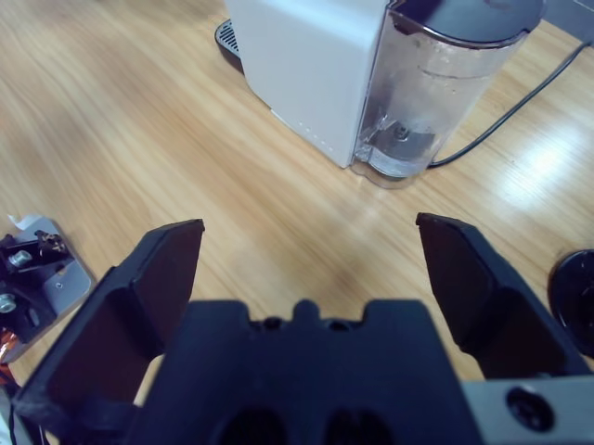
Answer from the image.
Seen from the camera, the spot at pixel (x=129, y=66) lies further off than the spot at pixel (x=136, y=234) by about 0.088 m.
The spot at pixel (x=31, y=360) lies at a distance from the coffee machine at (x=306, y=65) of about 0.371 m.
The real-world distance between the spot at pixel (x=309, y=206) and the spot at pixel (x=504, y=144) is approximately 0.245 m.
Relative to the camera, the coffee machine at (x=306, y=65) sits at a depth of 0.239 m.
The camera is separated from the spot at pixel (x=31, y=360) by 0.249 m.
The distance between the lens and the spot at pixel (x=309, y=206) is 0.300 m.
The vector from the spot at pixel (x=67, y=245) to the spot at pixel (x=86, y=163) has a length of 0.103 m.
